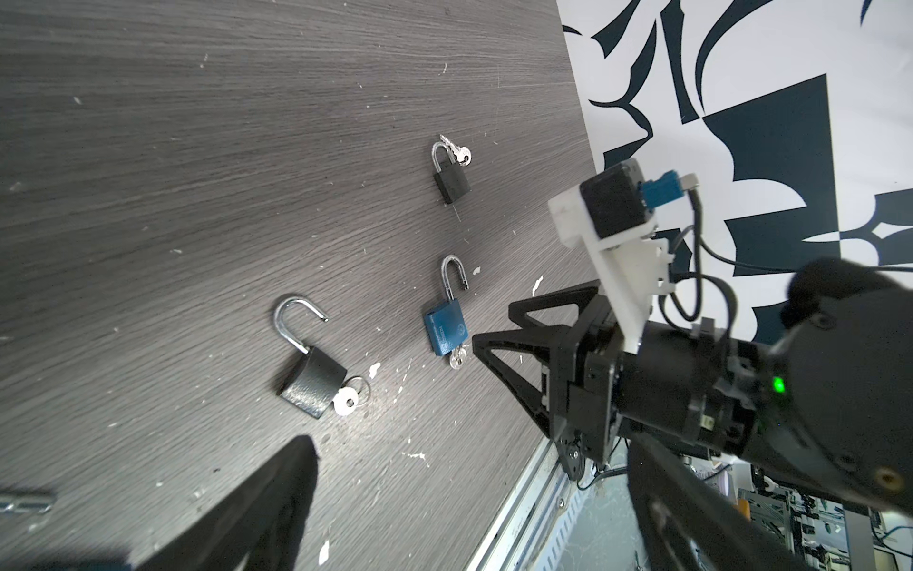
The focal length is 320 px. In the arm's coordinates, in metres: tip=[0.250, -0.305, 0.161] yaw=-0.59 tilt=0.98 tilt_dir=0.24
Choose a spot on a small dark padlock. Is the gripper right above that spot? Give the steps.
Small dark padlock: pixel (312, 385)
Spot straight below the gripper: (299, 400)
Offset right in the picture ≈ 0.006 m
Offset up in the picture ≈ 0.008 m
Picture right, in the arm's axes = (cos(yaw), sin(yaw)) = (cos(-0.59), sin(-0.59)) = (0.831, -0.556)
Picture up, in the arm's axes = (-sin(yaw), cos(yaw)) = (0.556, 0.831)
Move = offset right × picture right + offset up × picture up = 0.006 × (0.831, -0.556) + 0.008 × (0.556, 0.831) = (0.009, 0.003) m
Goal = tip + move = (0.250, -0.305) + (0.009, 0.003) = (0.259, -0.302) m
Length of the move = √(0.009² + 0.003²) = 0.009 m
Lined up (within 0.02 m)? 0.009 < 0.02, so yes
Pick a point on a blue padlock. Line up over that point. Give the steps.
Blue padlock: pixel (445, 324)
Spot straight below the gripper: (299, 400)
Offset right in the picture ≈ 0.112 m
Offset up in the picture ≈ 0.045 m
Picture right, in the arm's axes = (cos(yaw), sin(yaw)) = (cos(-0.59), sin(-0.59)) = (0.831, -0.556)
Picture up, in the arm's axes = (-sin(yaw), cos(yaw)) = (0.556, 0.831)
Move = offset right × picture right + offset up × picture up = 0.112 × (0.831, -0.556) + 0.045 × (0.556, 0.831) = (0.118, -0.025) m
Goal = tip + move = (0.250, -0.305) + (0.118, -0.025) = (0.368, -0.330) m
Length of the move = √(0.118² + (-0.025)²) = 0.121 m
Lined up to begin with (within 0.02 m)? 0.121 ≥ 0.02, so no
